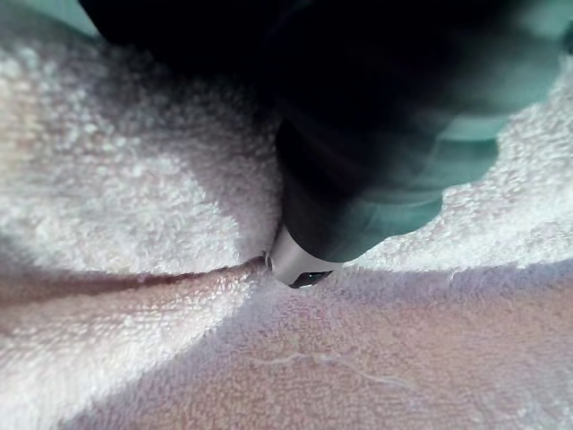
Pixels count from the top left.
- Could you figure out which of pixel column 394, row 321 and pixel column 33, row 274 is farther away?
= pixel column 394, row 321
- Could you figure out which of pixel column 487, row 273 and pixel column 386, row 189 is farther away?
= pixel column 487, row 273
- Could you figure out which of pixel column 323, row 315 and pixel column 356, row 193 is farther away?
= pixel column 323, row 315
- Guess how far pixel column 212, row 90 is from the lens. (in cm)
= 7.7
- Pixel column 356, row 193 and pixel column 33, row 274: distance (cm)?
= 10.5
